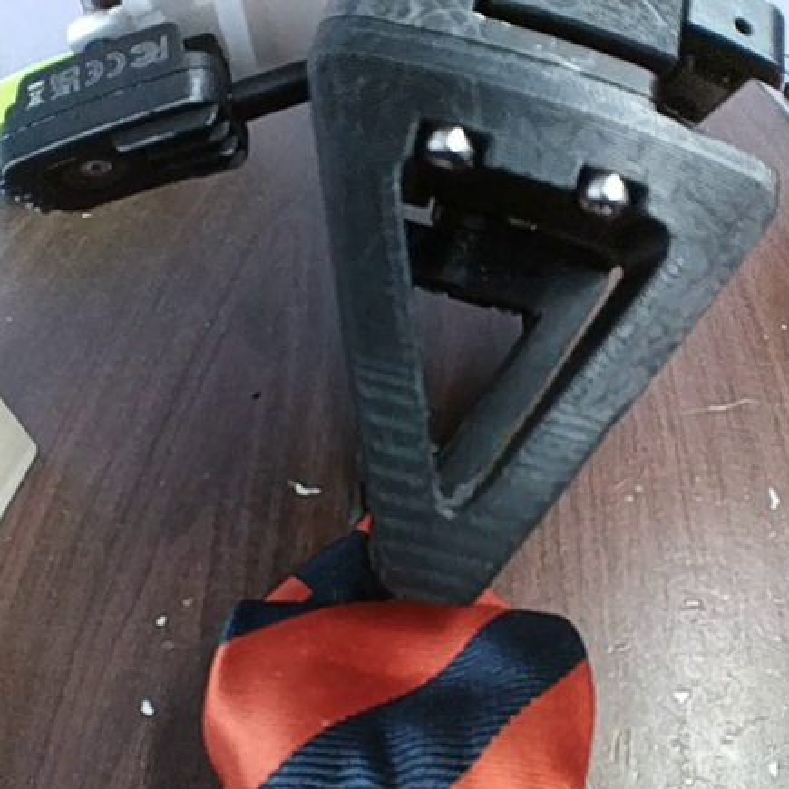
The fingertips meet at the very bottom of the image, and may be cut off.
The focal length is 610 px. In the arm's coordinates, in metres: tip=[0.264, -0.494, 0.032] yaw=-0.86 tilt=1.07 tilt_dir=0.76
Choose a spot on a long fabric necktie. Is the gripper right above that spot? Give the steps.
Long fabric necktie: pixel (403, 735)
Going straight down, the gripper lands at: (399, 770)
Error right in the picture ≈ 0.003 m
Error up in the picture ≈ 0.001 m
Picture right, in the arm's axes = (cos(yaw), sin(yaw)) = (cos(-0.86), sin(-0.86)) = (0.652, -0.758)
Picture up, in the arm's axes = (-sin(yaw), cos(yaw)) = (0.758, 0.652)
Move = error right × picture right + error up × picture up = 0.003 × (0.652, -0.758) + 0.001 × (0.758, 0.652) = (0.003, -0.002) m
Goal = tip + move = (0.264, -0.494) + (0.003, -0.002) = (0.267, -0.496) m
Length of the move = √(0.003² + (-0.002)²) = 0.004 m
Lined up (within 0.02 m)? 0.004 < 0.02, so yes
